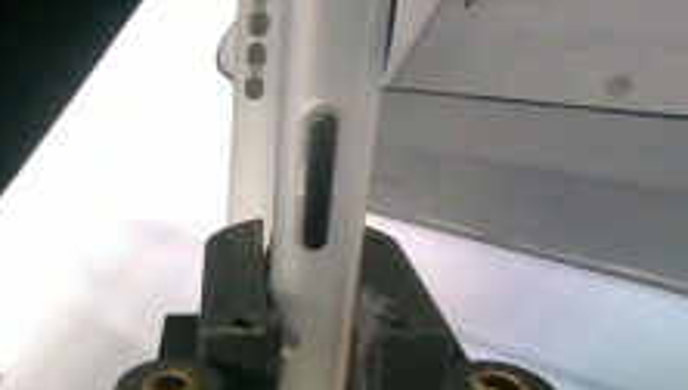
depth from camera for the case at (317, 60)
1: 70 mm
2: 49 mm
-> 1
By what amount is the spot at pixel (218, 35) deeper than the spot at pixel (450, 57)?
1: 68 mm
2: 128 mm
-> 2
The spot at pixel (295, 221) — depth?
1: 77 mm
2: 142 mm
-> 1
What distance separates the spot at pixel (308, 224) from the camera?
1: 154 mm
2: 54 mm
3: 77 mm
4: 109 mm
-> 3
